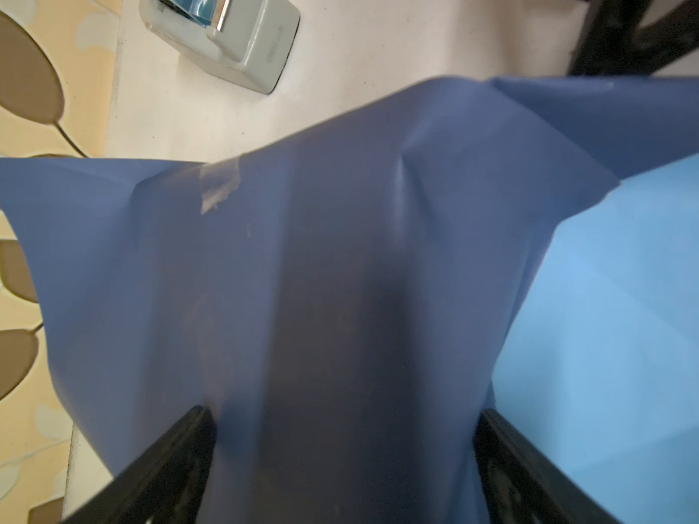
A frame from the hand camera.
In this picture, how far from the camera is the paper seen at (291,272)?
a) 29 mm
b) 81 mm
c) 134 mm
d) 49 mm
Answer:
b
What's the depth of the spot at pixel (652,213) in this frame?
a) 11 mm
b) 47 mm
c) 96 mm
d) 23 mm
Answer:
c
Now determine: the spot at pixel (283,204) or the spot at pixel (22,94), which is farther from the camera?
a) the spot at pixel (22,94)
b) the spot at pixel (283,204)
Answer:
a
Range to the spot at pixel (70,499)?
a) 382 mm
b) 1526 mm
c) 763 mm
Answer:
a
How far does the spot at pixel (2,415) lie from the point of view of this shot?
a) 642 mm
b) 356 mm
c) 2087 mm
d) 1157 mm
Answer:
b
